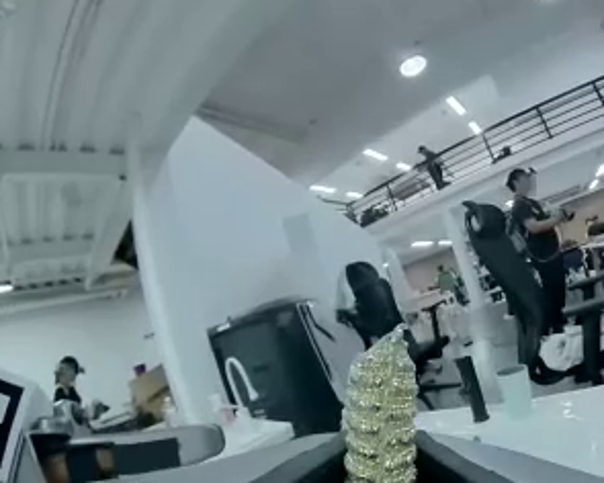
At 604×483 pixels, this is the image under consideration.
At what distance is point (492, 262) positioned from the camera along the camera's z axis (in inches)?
39.68

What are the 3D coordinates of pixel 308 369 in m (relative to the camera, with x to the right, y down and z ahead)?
(0.016, 0.776, 1.801)

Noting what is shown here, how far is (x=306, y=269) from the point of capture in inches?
116.96

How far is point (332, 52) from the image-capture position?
555.6 centimetres

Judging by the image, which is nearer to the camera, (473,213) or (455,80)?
(473,213)

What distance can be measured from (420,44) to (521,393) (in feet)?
22.32

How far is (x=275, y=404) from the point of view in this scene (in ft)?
5.54

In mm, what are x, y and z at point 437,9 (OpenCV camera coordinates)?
(2163, -4319, 4664)

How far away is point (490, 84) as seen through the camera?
5491 mm

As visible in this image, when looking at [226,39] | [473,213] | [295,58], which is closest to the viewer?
[473,213]

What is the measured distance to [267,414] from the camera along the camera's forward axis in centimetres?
171.2

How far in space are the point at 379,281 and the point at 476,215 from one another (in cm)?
82.9

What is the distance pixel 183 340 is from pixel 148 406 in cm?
130.5

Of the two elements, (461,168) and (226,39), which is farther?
(461,168)

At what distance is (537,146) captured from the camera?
4.79 meters

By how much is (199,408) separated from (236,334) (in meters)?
0.51

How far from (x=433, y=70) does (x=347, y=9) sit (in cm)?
230.0

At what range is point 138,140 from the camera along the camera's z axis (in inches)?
88.29

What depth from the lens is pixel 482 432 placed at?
0.57 m

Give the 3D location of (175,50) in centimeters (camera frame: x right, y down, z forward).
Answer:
(-78.1, -112.1, 173.1)

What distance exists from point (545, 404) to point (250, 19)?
2.00 metres

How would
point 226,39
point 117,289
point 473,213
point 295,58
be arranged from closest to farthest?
point 473,213 → point 226,39 → point 117,289 → point 295,58

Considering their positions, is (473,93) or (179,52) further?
(473,93)
